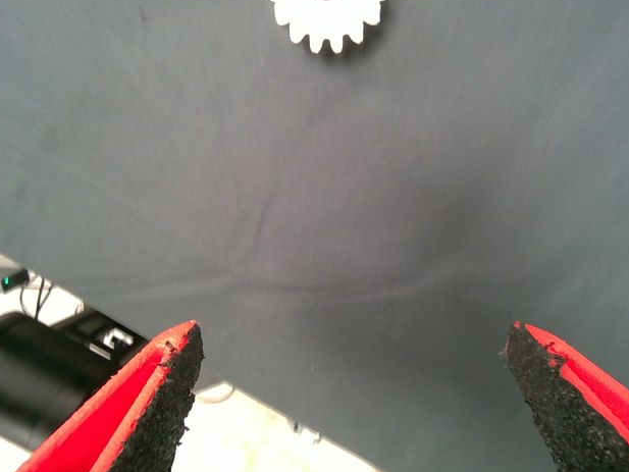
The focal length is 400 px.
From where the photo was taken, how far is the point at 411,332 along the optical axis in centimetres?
19.4

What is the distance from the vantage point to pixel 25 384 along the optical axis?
424 mm

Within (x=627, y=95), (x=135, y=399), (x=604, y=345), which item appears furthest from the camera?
(x=604, y=345)

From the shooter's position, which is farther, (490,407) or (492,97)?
(490,407)

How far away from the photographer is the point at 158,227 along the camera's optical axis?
0.198 meters

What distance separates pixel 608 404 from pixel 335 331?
0.464ft

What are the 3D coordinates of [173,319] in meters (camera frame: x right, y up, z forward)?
(-0.076, -0.045, 0.213)

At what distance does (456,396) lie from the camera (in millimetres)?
200

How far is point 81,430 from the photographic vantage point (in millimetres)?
61

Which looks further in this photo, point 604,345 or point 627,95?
point 604,345

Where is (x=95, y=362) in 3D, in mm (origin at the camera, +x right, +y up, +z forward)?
(-269, -156, 480)

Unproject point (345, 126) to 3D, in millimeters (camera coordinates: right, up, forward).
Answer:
(13, 47, 170)

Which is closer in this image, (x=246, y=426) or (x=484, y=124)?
(x=484, y=124)

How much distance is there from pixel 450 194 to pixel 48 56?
191 mm

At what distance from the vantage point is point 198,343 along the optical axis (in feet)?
0.301

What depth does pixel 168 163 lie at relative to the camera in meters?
0.188

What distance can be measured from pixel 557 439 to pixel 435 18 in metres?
0.148

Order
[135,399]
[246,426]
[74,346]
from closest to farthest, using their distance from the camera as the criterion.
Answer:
[135,399] → [74,346] → [246,426]

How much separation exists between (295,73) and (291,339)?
12.9cm

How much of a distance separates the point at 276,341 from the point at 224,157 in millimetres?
97

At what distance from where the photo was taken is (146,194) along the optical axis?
0.636 feet

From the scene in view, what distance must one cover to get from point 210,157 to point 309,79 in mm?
57

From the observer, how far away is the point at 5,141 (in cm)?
19.6
